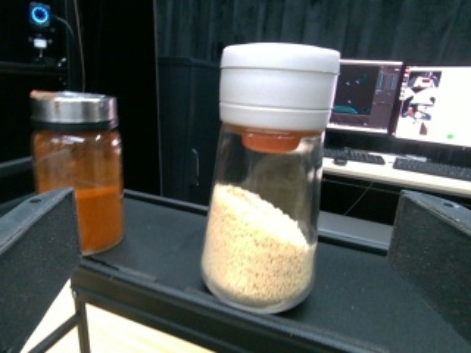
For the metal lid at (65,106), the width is 0.019 m.
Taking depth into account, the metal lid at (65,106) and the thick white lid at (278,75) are 0.132 m apart.
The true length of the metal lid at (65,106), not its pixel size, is 0.053 m.
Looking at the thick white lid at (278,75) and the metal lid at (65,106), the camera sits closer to the thick white lid.
